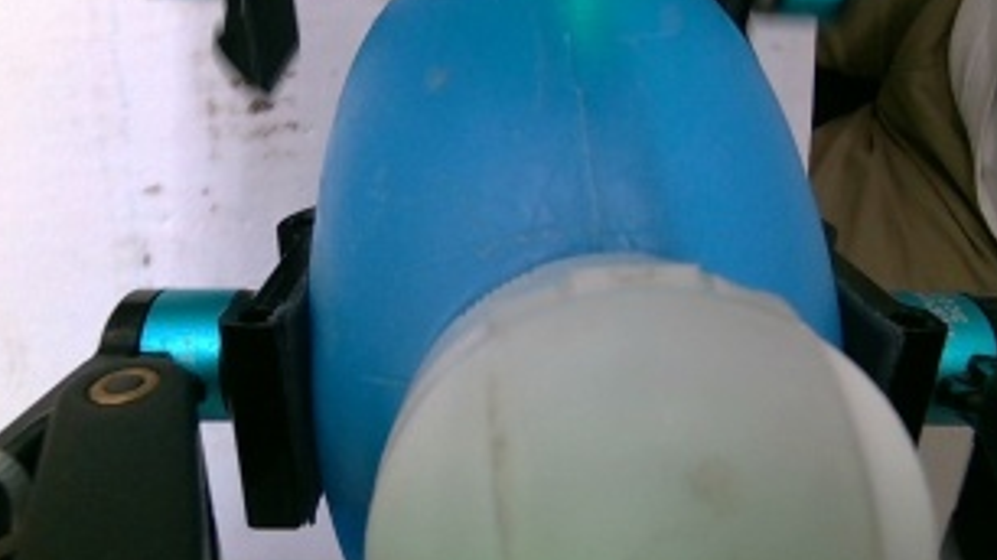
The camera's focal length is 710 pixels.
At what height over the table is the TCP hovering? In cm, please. 20.0 cm.
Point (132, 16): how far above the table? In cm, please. 0.0 cm.
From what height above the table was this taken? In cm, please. 31.1 cm.
